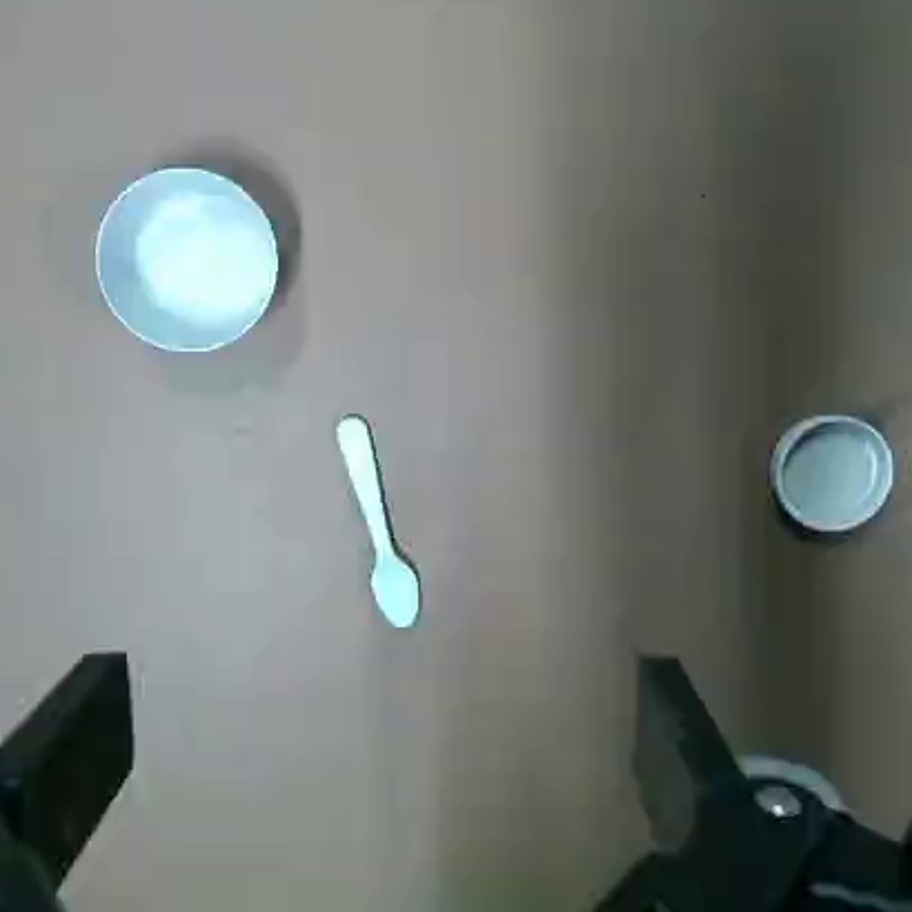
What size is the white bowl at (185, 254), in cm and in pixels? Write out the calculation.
Real span ≈ 12.0 cm
Edges: (186, 170), (186, 350)
Span in pixels = 350 − 170 = 180 px
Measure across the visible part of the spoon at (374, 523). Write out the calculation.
Real span ≈ 16.2 cm
Edges: (342, 420), (407, 626)
Span in pixels = √((407 − 342)² + (626 − 420)²) = 216 px
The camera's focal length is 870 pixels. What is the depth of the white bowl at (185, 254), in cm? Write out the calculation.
Depth = focal length × real span / span in pixels = 870 × 12.0 / 180 = 58.0 cm
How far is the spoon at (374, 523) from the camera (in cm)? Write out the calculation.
Depth = focal length × real span / span in pixels = 870 × 16.2 / 216 = 65.2 cm
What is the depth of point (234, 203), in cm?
58.3
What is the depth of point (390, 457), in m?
0.63
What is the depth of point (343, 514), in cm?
63.3
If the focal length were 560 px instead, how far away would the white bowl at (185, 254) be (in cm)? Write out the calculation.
Depth = focal length × real span / span in pixels = 560 × 12.0 / 180 = 37.3 cm
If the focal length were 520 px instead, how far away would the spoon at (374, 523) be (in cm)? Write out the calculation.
Depth = focal length × real span / span in pixels = 520 × 16.2 / 216 = 39.0 cm
